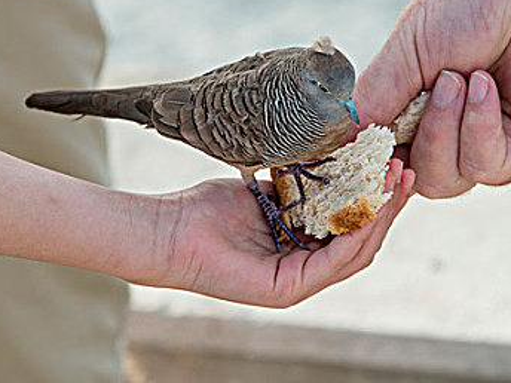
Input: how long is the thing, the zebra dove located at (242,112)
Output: 20.5 cm.
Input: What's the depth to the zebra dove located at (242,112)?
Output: 85.4 cm.
